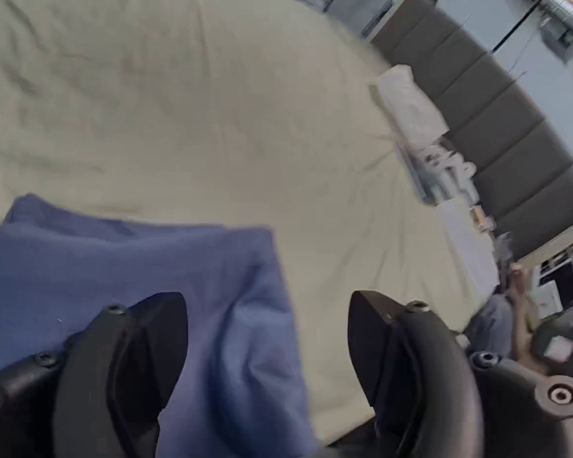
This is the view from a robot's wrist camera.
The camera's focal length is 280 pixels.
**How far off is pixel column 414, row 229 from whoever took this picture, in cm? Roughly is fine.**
42

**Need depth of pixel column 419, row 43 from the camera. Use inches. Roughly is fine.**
34

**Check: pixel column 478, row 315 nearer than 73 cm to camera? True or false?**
True

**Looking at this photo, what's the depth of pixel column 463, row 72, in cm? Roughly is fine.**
75

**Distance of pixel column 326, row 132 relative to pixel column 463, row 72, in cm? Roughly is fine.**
78

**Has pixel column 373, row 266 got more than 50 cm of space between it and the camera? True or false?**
False

